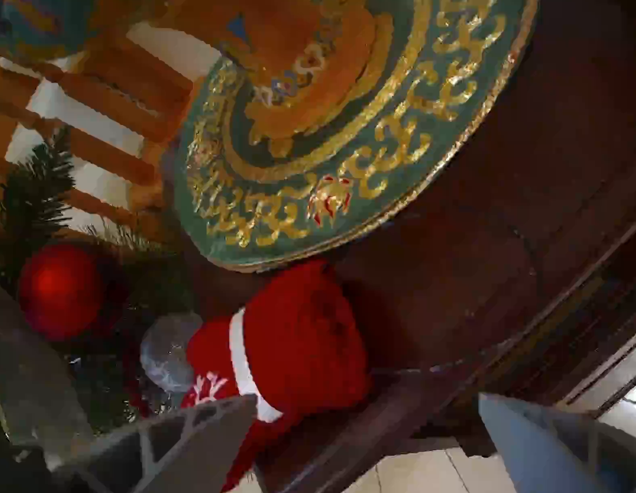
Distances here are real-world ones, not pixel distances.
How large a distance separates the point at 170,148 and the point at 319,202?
0.226 metres

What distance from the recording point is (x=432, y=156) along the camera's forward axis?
148mm

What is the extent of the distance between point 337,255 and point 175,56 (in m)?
0.731

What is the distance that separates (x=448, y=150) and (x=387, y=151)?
1.13 inches

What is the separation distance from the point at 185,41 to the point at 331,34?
2.180ft

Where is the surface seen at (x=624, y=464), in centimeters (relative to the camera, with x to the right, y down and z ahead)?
(5.9, 4.2, 6.1)

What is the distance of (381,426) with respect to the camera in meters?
0.130

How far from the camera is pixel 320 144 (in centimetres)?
19.8

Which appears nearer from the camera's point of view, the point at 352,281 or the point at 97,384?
the point at 352,281

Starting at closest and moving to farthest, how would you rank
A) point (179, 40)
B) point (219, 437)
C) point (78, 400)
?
point (219, 437), point (78, 400), point (179, 40)

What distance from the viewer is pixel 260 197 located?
8.50 inches

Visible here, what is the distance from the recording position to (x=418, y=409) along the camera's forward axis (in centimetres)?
12.7

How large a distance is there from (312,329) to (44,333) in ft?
0.816

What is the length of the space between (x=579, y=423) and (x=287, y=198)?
15.7 cm

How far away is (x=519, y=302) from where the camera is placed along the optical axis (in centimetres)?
11.3

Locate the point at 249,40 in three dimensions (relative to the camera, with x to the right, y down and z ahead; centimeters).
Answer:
(-3.3, -9.8, 19.1)

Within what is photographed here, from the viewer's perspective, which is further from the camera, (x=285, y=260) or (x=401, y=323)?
(x=285, y=260)

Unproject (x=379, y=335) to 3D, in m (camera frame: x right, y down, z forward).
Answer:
(0.022, 0.032, 0.141)

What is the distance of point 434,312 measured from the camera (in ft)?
0.424

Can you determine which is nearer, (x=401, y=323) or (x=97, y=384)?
(x=401, y=323)

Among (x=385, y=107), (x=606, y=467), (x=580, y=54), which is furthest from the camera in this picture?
(x=385, y=107)

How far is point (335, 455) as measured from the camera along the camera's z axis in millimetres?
136

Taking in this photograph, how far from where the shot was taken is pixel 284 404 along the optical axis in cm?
12.5
